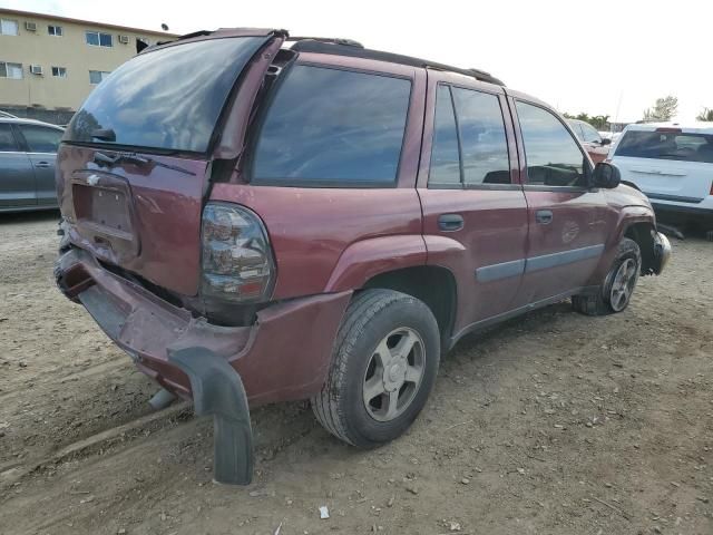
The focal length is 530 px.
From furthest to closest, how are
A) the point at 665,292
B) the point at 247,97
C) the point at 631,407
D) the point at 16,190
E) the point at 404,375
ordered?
the point at 16,190, the point at 665,292, the point at 631,407, the point at 404,375, the point at 247,97

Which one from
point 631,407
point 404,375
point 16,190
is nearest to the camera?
point 404,375

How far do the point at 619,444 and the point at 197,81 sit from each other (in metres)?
2.82

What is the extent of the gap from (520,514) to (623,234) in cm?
299

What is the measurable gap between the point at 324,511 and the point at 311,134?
1.63 meters

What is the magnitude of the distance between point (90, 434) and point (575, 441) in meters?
2.58

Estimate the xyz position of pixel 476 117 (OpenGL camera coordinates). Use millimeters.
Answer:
(711, 889, -3145)

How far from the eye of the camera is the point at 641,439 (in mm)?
2936

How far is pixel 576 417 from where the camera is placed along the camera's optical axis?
314cm

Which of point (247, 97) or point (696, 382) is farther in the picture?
point (696, 382)

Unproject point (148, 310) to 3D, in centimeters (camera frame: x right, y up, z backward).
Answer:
(-93, -19, -238)

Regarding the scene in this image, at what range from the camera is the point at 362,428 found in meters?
2.57

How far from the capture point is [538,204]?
346cm

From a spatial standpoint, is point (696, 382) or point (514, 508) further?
point (696, 382)

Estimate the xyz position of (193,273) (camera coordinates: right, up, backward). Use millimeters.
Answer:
(-647, -24, -2102)

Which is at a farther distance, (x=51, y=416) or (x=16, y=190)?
(x=16, y=190)

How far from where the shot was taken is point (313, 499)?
2.37 m

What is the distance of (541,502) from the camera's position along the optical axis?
7.91 ft

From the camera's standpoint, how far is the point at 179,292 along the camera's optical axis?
220cm

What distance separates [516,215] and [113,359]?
9.20 feet

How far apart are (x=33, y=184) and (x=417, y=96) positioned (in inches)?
289

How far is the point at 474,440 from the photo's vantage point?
2.87 m

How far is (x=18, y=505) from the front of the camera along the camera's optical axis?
7.39 ft
